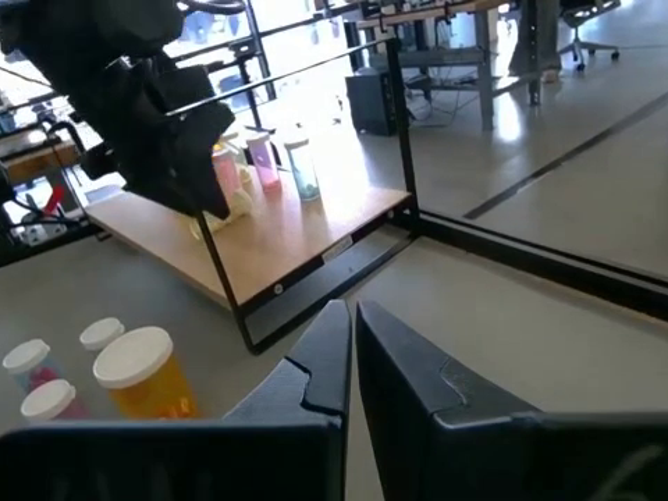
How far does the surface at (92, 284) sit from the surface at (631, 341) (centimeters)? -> 51.0
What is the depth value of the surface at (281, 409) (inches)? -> 2.3
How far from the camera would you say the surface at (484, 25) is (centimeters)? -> 287.3
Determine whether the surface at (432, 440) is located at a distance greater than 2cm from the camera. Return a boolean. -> true
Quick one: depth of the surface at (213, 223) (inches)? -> 17.8
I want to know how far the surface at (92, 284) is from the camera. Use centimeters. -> 50.6
